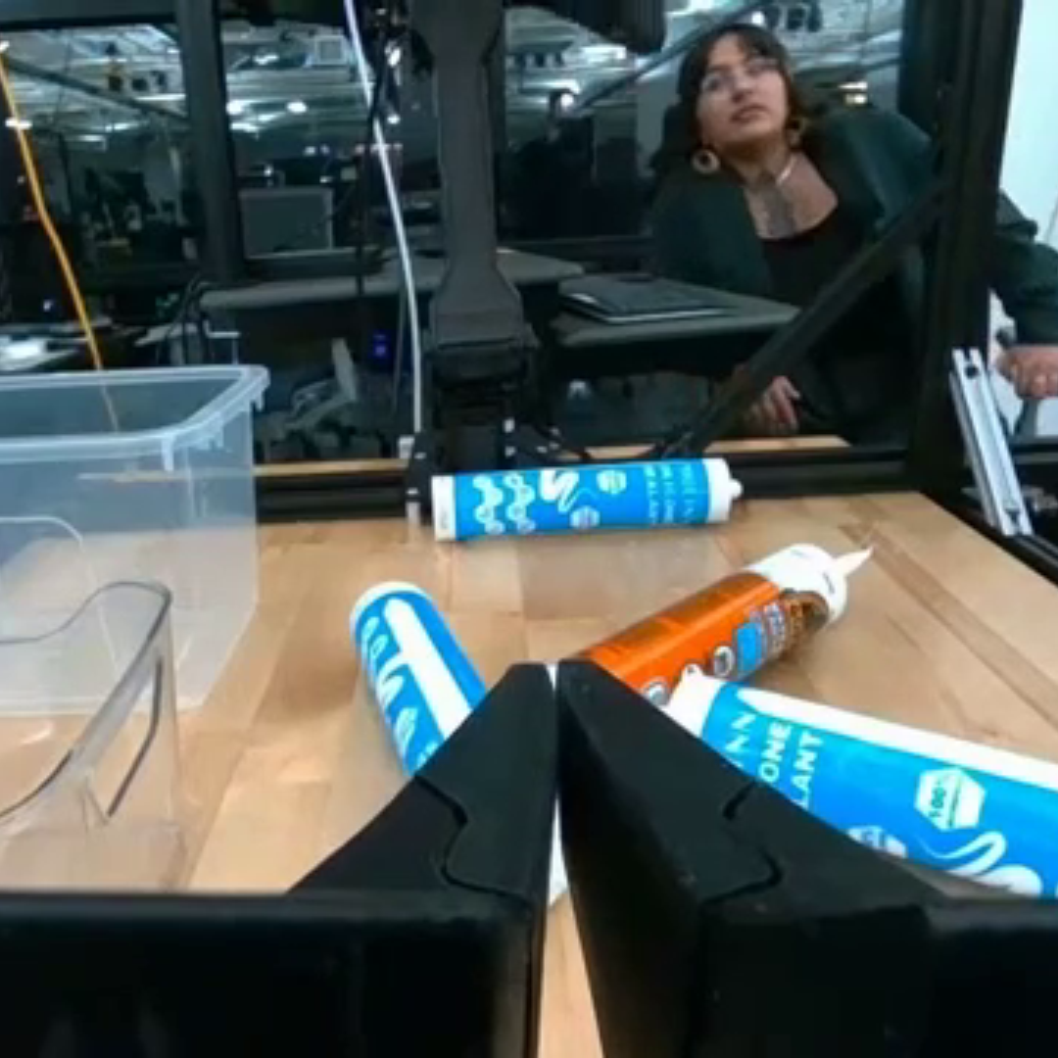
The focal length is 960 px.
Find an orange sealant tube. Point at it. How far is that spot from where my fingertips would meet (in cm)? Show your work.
Where the fingertips would meet: pixel (558, 706), depth ≈ 11.0 cm
Orange sealant tube: pixel (771, 603), depth ≈ 49.6 cm
Ahead = object depth - fingertip depth = 49.6 - 11.0 = 38.6 cm
Right of the fingertips ≈ 14.7 cm
Down from the fingertips ≈ 1.4 cm
Straight-line distance = √(ahead² + right² + down²) = √(38.6² + 14.7² + 1.4²) = 41.3 cm
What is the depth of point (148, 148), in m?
3.01
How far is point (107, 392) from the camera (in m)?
0.59
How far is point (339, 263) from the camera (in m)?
1.25
